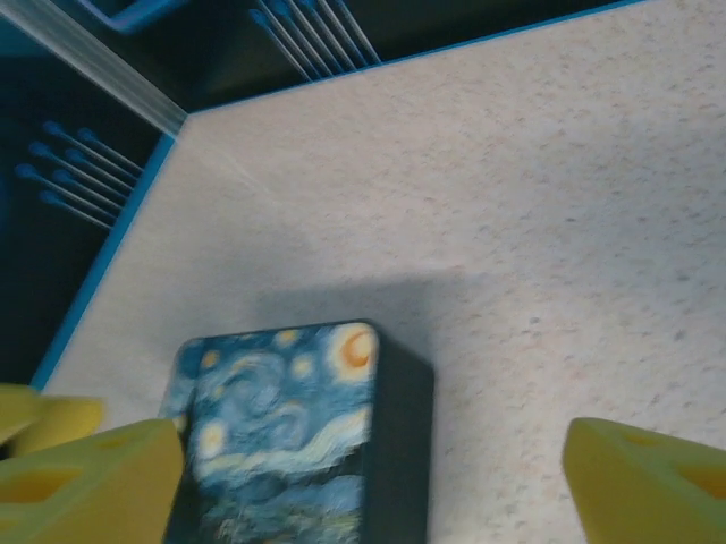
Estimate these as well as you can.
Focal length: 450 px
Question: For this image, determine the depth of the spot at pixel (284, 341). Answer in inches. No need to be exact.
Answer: approximately 11 in

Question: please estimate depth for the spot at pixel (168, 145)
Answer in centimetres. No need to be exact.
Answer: approximately 75 cm

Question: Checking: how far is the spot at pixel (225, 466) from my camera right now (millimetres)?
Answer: approximately 252 mm

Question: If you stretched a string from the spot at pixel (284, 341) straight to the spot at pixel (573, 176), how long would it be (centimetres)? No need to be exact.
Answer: approximately 22 cm

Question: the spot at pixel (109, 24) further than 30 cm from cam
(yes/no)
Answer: yes

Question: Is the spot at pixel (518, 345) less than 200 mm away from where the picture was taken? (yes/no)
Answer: no

